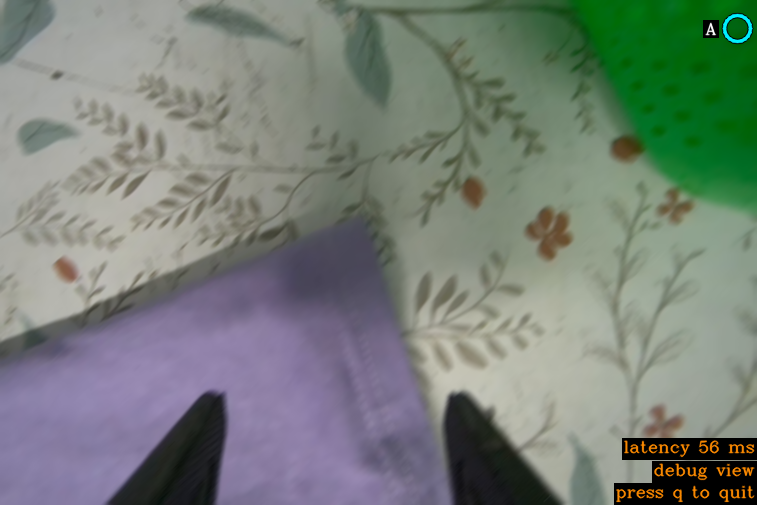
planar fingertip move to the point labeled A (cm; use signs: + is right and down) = (8.4, -8.4)
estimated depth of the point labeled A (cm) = 7.6
